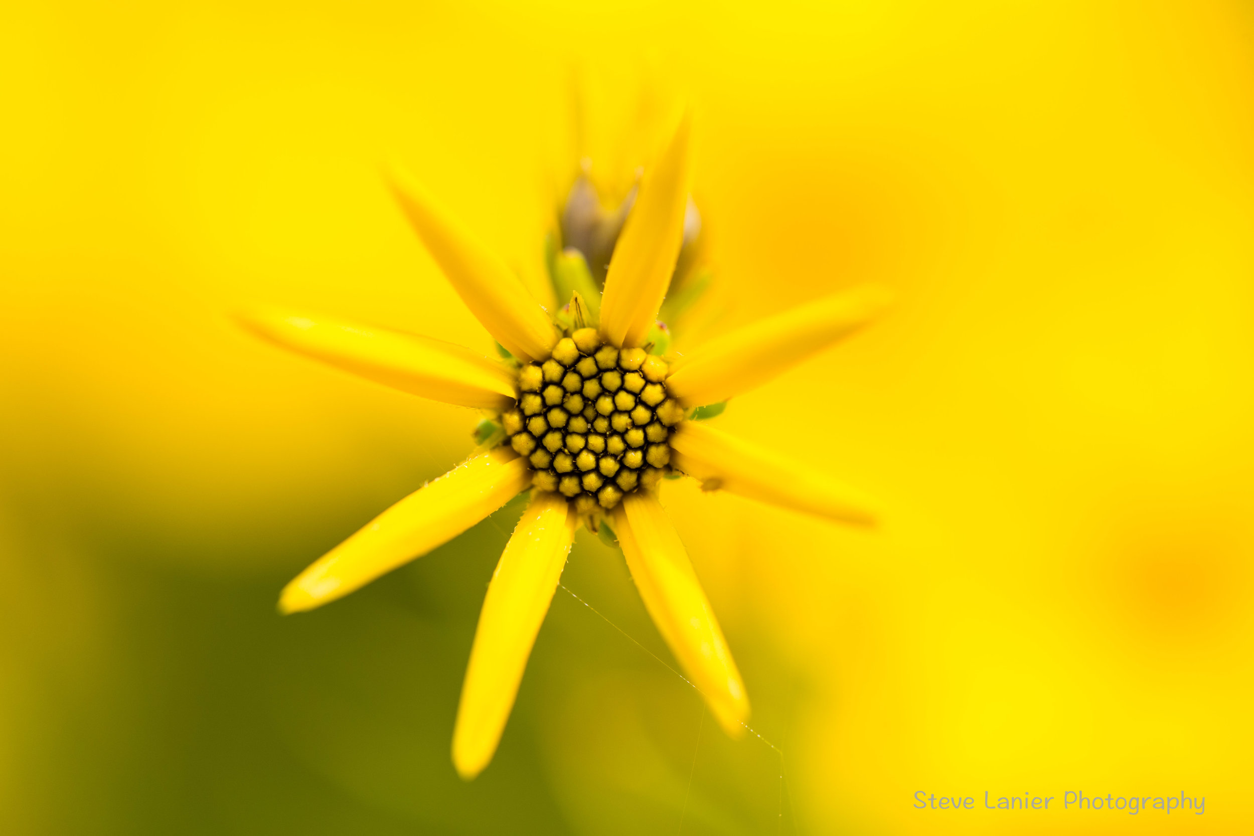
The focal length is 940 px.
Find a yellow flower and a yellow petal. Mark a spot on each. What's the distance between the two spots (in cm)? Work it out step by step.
Yellow flower: at (577, 433), depth ≈ 6.5 cm
Yellow petal: at (508, 628), depth ≈ 6.0 cm
Difference across the image ≈ 1.3 cm
Depth difference = 6.5 - 6.0 = 0.5 cm
Distance = √(difference across the image² + depth difference²) = √(1.3² + 0.5²) = 1.4 cm
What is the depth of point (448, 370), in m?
0.062
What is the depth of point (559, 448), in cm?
6.5
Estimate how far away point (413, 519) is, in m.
0.060
